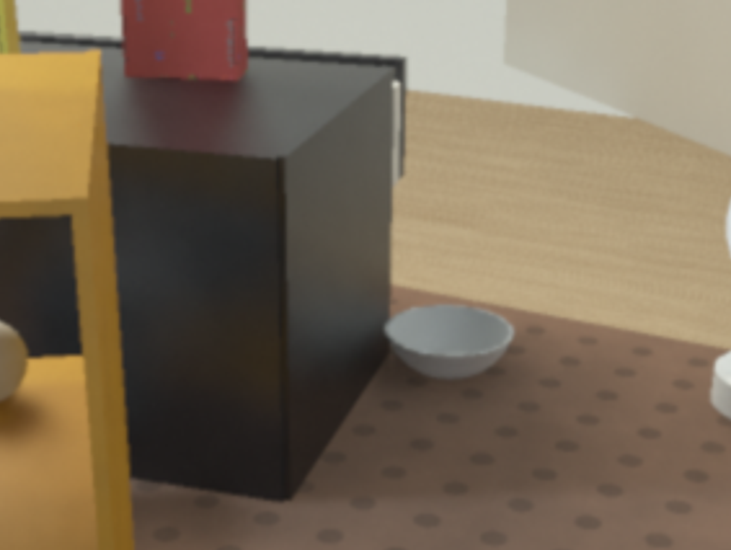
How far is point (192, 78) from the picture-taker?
1.05m

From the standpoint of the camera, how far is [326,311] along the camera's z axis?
98.6 centimetres

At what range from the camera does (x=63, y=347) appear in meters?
0.95

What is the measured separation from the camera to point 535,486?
97.4cm

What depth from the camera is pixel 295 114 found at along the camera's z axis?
3.145 feet

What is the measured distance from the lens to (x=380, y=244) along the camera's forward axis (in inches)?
43.90
